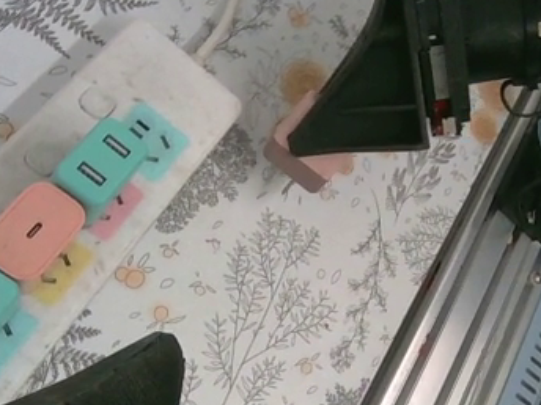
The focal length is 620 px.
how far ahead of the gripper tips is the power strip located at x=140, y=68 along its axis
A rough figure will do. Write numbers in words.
Nine inches.
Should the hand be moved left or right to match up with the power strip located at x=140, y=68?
Left.
